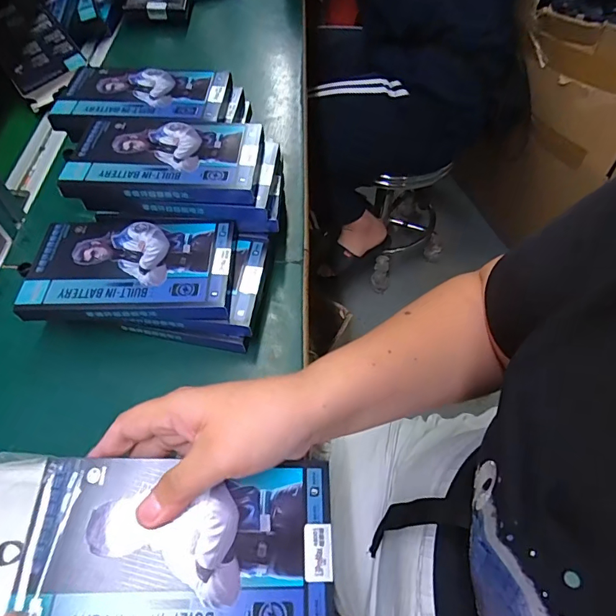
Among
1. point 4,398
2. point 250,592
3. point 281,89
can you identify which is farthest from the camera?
point 281,89

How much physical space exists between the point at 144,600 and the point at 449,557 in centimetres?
20.0

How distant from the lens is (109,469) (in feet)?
0.842

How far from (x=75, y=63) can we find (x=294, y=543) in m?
0.645

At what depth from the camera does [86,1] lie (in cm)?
66.6

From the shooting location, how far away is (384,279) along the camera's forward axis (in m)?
1.279

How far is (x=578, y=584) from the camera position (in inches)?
7.11

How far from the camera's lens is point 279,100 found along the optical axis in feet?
1.965

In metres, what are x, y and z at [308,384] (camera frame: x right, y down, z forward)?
(0.001, 0.045, 0.260)

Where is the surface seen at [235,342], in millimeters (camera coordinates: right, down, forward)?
(-61, 29, 370)

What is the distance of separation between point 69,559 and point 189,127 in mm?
356

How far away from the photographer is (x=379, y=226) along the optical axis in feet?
3.973

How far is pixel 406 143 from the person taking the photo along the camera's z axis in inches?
39.52

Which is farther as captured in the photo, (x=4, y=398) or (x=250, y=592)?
(x=4, y=398)

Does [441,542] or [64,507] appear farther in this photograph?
[441,542]

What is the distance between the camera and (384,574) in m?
0.358

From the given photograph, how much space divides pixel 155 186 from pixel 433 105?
716 millimetres

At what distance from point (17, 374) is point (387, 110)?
32.69 inches

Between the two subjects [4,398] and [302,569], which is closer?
[302,569]

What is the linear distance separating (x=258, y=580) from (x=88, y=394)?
217 millimetres

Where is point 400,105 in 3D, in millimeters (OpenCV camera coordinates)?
(188, -413, 905)

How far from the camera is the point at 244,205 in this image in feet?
1.254

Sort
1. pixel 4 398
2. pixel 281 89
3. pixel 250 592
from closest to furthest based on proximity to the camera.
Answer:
pixel 250 592
pixel 4 398
pixel 281 89
